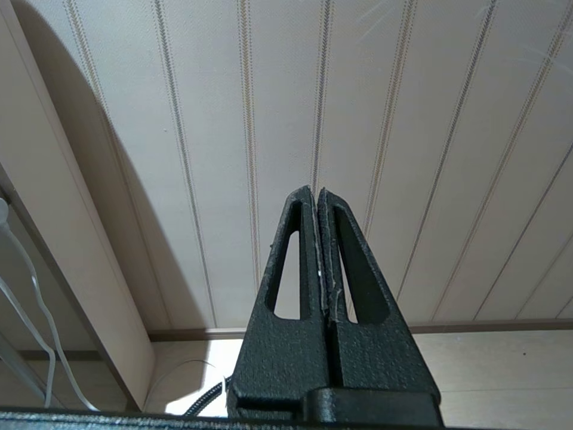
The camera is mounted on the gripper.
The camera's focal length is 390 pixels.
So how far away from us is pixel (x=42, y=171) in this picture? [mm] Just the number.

569

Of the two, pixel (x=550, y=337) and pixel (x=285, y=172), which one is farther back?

pixel (x=550, y=337)

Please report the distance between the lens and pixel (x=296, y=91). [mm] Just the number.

616

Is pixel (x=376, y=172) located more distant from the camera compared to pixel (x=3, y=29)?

yep

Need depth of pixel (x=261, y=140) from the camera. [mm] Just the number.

680

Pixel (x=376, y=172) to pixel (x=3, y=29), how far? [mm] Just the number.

594

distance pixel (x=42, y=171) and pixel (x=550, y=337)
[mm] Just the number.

1135

